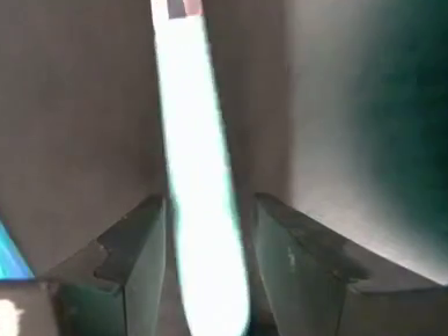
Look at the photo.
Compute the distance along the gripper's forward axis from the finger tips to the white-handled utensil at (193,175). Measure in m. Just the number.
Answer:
0.008
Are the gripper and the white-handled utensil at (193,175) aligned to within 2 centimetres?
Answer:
yes
